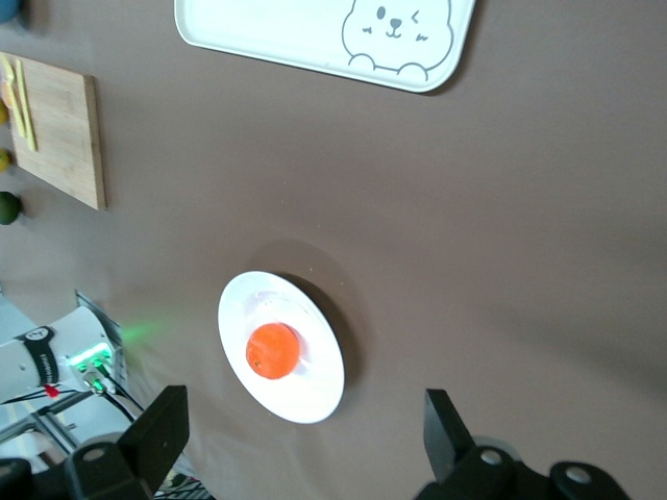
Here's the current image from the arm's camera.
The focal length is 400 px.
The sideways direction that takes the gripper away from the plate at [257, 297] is right.
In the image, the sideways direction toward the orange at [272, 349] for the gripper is left.
